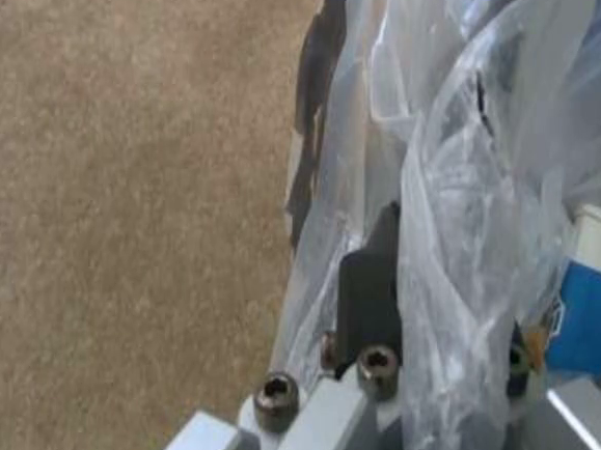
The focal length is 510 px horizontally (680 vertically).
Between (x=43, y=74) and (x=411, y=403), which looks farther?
(x=43, y=74)

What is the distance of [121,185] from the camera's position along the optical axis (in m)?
0.437

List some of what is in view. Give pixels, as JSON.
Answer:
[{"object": "crinkly plastic liner", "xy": [467, 283]}]

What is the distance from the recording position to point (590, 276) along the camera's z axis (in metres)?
0.218

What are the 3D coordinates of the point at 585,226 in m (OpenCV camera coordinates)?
(0.133, 0.000, 0.222)

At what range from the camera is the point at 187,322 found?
0.399 metres

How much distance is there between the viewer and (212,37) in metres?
0.524

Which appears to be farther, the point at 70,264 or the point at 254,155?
the point at 254,155

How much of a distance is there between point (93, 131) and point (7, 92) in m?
0.071

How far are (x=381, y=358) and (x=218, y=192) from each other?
0.361 metres

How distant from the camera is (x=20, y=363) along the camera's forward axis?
1.201 ft

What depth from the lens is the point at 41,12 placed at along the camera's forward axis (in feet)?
1.616

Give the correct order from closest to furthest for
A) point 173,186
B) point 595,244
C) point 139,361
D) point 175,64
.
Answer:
point 595,244, point 139,361, point 173,186, point 175,64

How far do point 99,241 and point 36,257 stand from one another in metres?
0.042

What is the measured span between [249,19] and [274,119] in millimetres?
101

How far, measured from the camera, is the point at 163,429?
364mm

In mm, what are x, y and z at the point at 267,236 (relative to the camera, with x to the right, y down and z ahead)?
(-26, 8, 443)

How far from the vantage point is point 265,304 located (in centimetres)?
41.7
